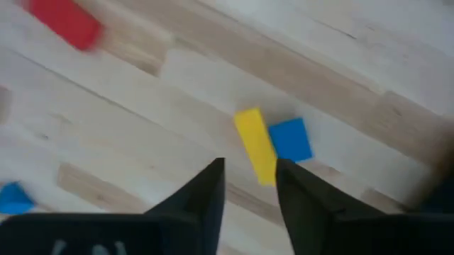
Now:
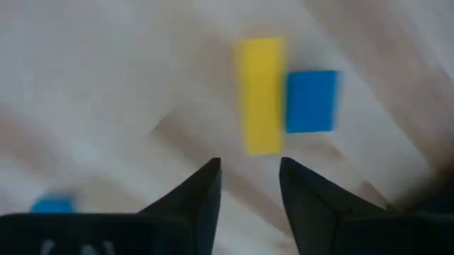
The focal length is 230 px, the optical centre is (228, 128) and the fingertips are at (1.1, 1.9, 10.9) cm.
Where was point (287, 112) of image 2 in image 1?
[276, 150]
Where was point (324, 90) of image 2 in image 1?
[298, 131]
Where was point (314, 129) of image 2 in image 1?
[302, 158]
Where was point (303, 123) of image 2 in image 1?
[290, 155]
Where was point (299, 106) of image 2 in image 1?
[283, 145]
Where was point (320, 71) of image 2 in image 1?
[291, 120]
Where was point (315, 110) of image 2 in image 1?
[296, 146]
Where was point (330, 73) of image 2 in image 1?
[298, 120]
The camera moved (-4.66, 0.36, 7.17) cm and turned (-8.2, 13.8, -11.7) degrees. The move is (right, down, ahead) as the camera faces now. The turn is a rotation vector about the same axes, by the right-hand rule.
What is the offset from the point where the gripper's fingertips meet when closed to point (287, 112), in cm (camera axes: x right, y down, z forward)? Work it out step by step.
Match in image 1: (276, 150)
Lens distortion: small
Corrected for the turn = (276, 150) rotated by (8.2, -13.8, 11.7) degrees = (218, 120)
Parallax in x = 218 - 287 = -69 px
Pixels from centre = 218 - 228 = -10 px
Depth = (focal length · move right - pixels from centre · move ahead) / parallax = (230 · (-4.66) - (-10) · 7.17) / (-69) = (-1071.8 - (-71.7)) / (-69) = -1000.1 / (-69) = 14.5 cm
Right of the camera = (x - centre x) · depth / focal length = (287 - 228) · 14.5 / 230 = 3.7 cm
Down from the camera = (y - centre y) · depth / focal length = (112 - 128) · 14.5 / 230 = -1.0 cm
From the fingertips = (right, down, depth) - fingertips = (3.7, -1.0, 14.5) - (1.1, 1.9, 10.9) = (2.6, -2.9, 3.6) cm
If I closed now, would that point be between the fingertips? no
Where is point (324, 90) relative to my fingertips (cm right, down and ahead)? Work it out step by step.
Match in image 1: (298, 131)
Lens distortion: small
Corrected for the turn = (298, 131) rotated by (8.2, -13.8, 11.7) degrees = (242, 107)
Parallax in x = 242 - 324 = -82 px
Pixels from centre = 242 - 228 = 14 px
Depth = (focal length · move right - pixels from centre · move ahead) / parallax = (230 · (-4.66) - 14 · 7.17) / (-82) = (-1071.8 - 100.38) / (-82) = -1172.18 / (-82) = 14.3 cm
Right of the camera = (x - centre x) · depth / focal length = (324 - 228) · 14.3 / 230 = 6.0 cm
Down from the camera = (y - centre y) · depth / focal length = (90 - 128) · 14.3 / 230 = -2.4 cm
From the fingertips = (right, down, depth) - fingertips = (6.0, -2.4, 14.3) - (1.1, 1.9, 10.9) = (4.9, -4.3, 3.4) cm
If I closed now, would that point be between the fingertips? no
